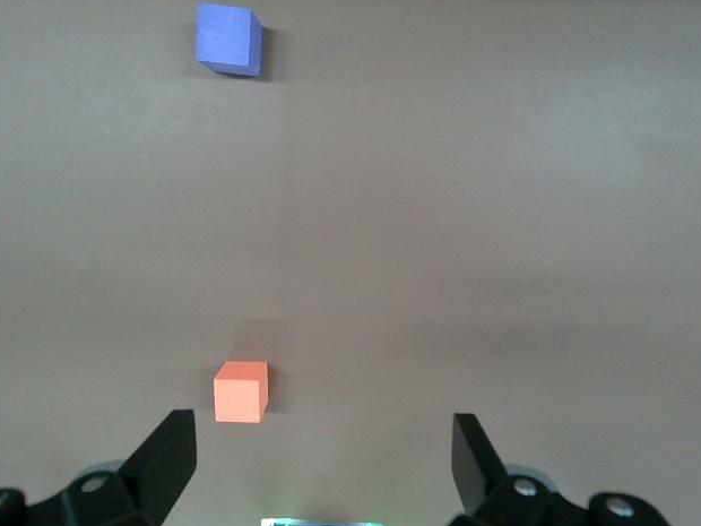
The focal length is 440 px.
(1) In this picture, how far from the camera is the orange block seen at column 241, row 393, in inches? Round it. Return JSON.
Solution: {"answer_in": 23}
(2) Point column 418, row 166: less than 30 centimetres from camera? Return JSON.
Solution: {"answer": false}
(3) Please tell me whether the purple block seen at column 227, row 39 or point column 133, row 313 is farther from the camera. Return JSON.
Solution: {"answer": "point column 133, row 313"}
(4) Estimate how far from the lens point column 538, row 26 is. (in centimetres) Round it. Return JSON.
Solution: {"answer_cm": 54}
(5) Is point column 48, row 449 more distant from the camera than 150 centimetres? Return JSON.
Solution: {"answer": false}
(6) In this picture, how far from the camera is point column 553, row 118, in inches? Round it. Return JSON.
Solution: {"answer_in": 22}
